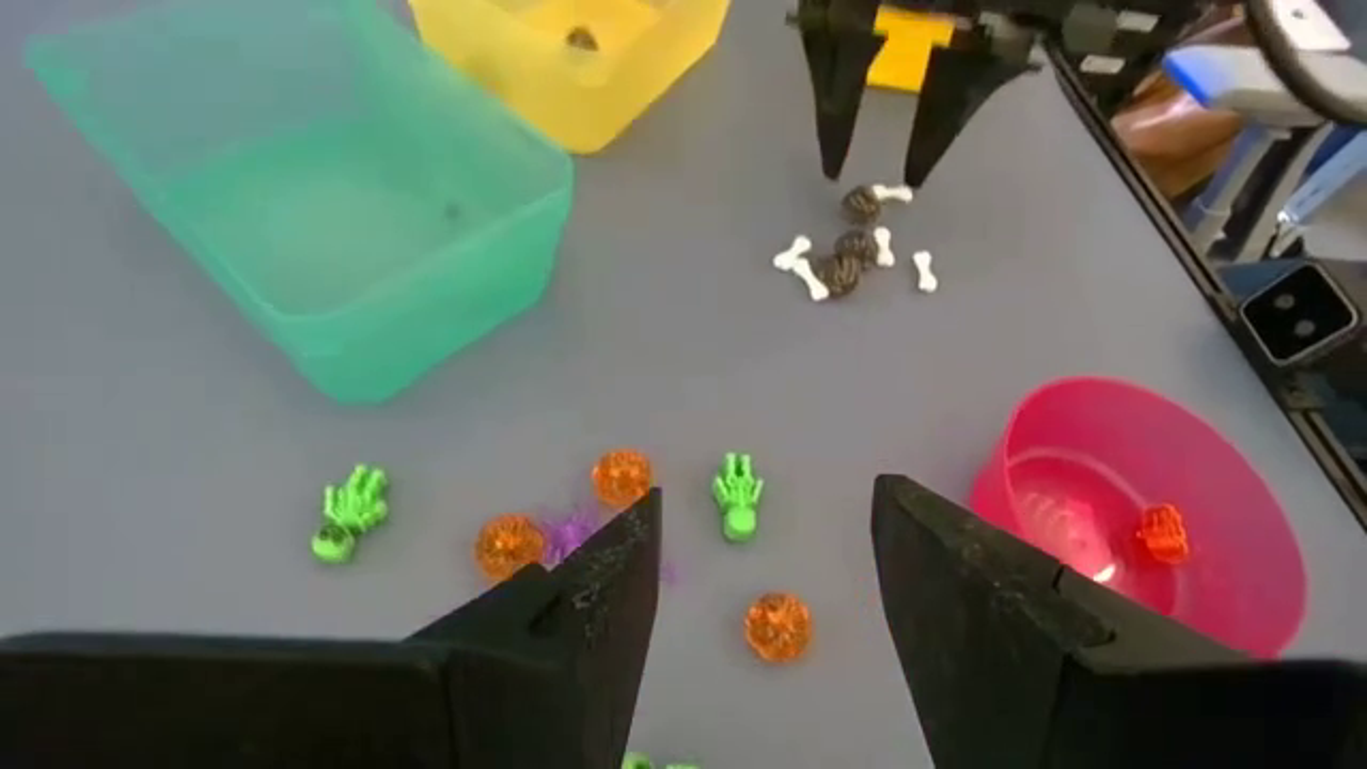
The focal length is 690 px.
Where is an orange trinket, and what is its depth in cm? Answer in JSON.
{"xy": [776, 618], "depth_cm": 24.3}
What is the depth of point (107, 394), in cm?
25.5
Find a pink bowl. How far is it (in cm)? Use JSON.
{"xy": [1107, 451], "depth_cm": 30.4}
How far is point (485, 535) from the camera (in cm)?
24.3
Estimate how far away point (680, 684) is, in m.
0.234
